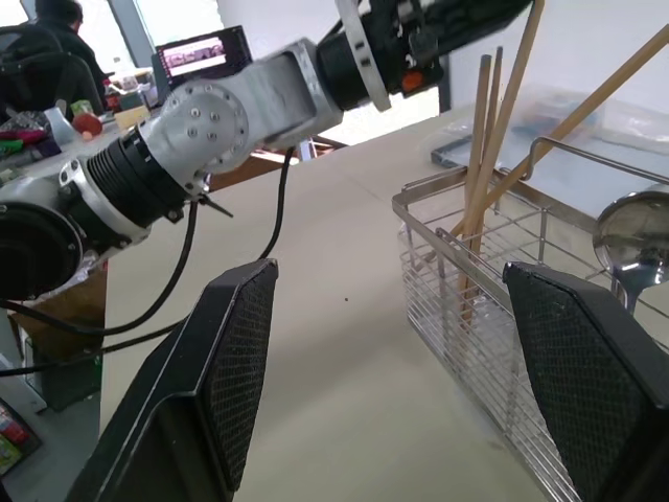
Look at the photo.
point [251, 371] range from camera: 0.078 m
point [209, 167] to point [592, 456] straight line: 0.239 m
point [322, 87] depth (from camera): 0.246 m
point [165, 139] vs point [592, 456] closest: point [592, 456]
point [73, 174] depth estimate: 0.249 m
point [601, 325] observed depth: 0.066 m
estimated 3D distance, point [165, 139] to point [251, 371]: 0.204 m
